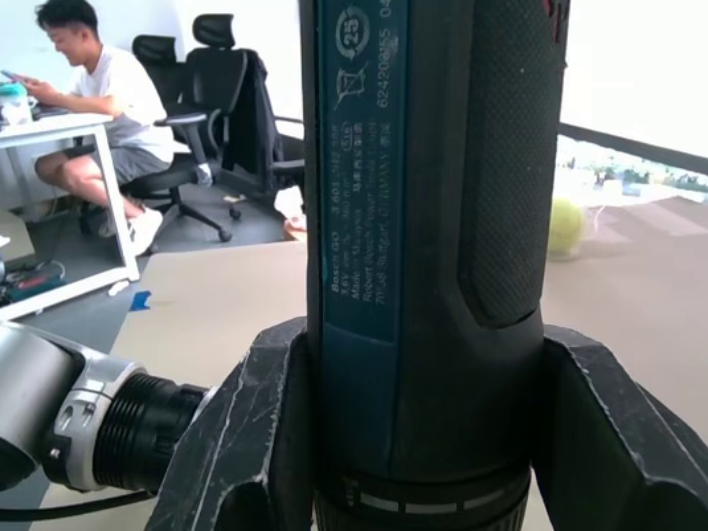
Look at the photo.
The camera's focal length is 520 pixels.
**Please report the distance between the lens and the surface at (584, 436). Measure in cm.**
Its depth is about 6.6 centimeters.

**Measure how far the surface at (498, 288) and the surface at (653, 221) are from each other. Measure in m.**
That's roughly 0.754 meters.

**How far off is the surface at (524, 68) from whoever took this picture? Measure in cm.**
Close to 6.1 centimeters.

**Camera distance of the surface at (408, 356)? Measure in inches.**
Around 2.7 inches.

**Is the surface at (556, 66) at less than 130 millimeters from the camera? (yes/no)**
Yes.

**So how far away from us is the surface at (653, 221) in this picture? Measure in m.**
0.704 meters from the camera.

